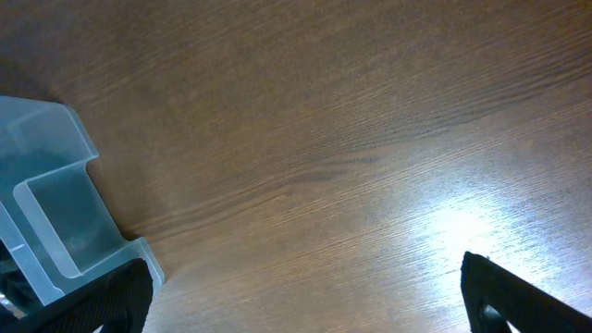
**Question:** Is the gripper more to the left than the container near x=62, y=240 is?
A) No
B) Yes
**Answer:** A)

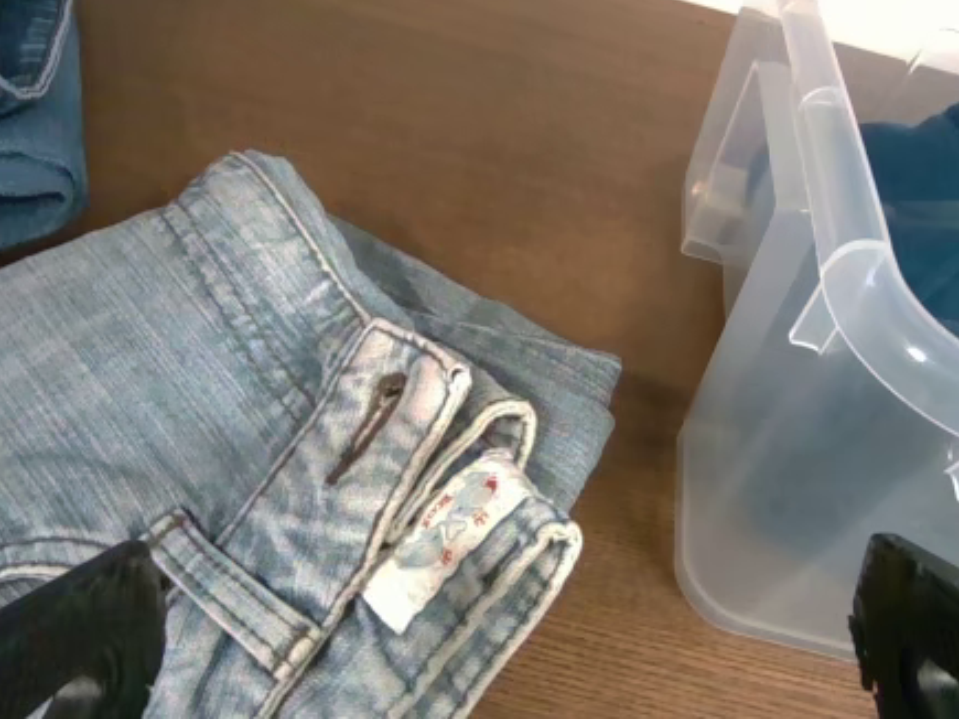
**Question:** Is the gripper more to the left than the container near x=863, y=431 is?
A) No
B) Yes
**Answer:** B)

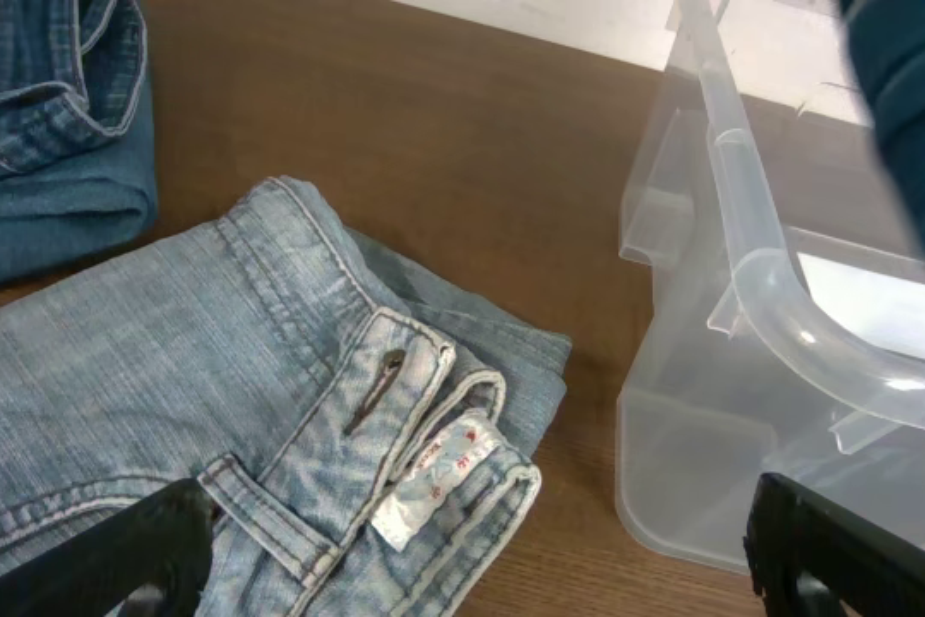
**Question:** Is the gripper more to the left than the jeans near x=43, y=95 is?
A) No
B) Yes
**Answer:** A)

